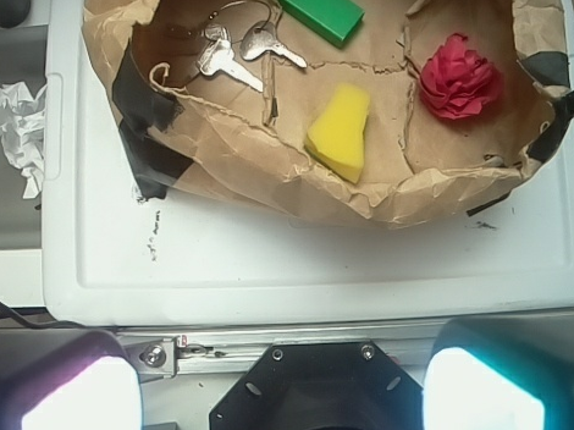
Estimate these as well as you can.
closer one (point (341, 6), point (214, 148)) = Point (214, 148).
point (94, 318) depth estimate = 0.28 meters.
direct distance point (520, 196)–point (94, 318) = 0.32 meters.
farther of point (544, 138) and point (520, 196) = Point (520, 196).
